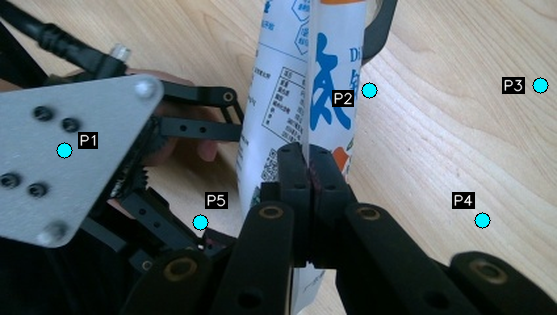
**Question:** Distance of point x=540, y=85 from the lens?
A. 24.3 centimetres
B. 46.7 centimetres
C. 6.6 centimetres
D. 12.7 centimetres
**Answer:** A.

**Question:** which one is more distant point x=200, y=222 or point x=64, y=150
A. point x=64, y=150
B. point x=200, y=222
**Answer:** B.

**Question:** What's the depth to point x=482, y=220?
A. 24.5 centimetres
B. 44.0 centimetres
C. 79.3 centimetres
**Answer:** A.

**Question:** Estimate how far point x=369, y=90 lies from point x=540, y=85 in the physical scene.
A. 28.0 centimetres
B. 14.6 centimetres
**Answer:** B.

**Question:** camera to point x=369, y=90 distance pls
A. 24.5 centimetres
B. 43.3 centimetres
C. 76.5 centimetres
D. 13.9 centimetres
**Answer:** A.

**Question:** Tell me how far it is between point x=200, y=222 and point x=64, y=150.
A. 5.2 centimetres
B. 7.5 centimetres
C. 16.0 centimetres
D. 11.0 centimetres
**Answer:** C.

